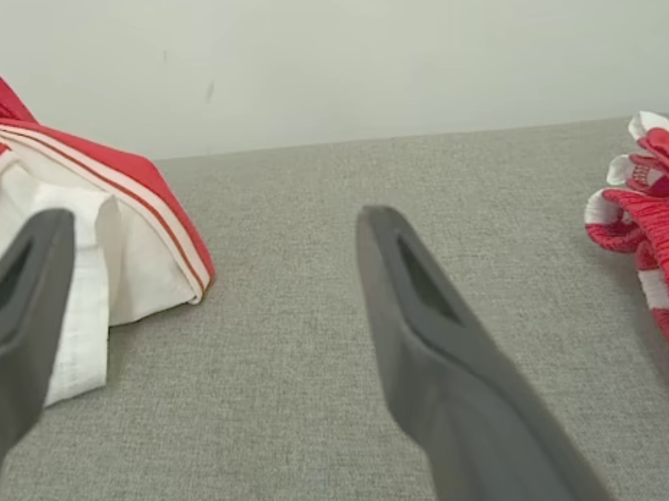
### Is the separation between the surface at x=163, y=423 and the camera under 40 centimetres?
yes

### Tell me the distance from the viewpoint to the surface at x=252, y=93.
The surface at x=252, y=93 appears at a camera distance of 56.2 centimetres.

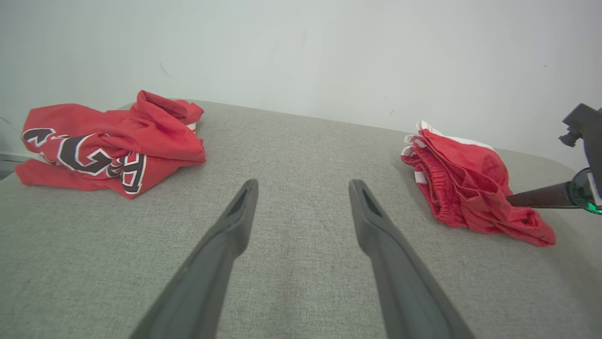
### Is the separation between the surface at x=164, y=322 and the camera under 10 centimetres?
yes

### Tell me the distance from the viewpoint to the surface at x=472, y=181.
The surface at x=472, y=181 appears at a camera distance of 23.6 centimetres.

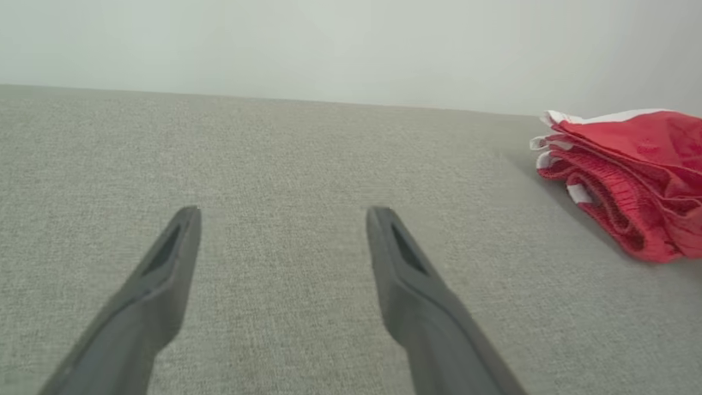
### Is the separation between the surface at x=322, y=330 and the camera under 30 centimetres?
yes

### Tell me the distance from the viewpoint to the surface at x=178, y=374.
The surface at x=178, y=374 appears at a camera distance of 15.4 centimetres.

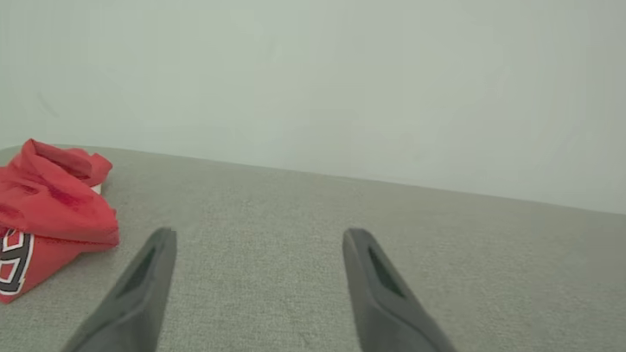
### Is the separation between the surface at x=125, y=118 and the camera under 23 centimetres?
no

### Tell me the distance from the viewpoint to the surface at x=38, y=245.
The surface at x=38, y=245 appears at a camera distance of 23.0 centimetres.

